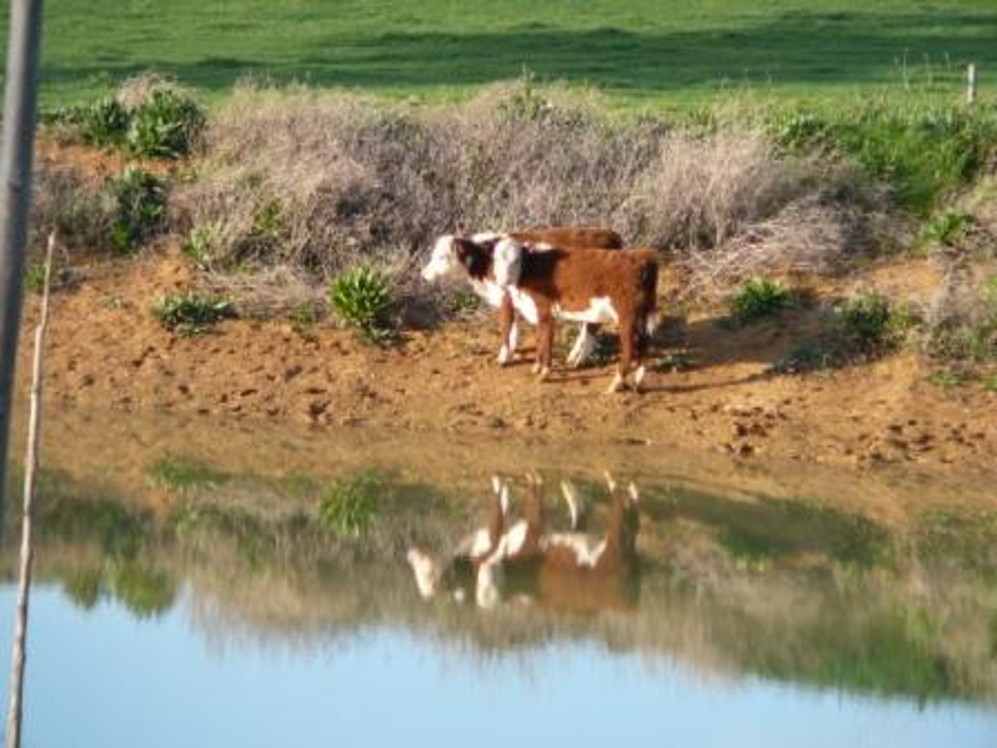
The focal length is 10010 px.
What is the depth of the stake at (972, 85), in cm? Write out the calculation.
Edges: (971, 62), (971, 103)
True span ~ 36.2 cm
Span in the image = 103 - 62 = 41 px
Distance = focal length * true span / span in the image = 10010 * 36.2 / 41 = 8838.1 cm
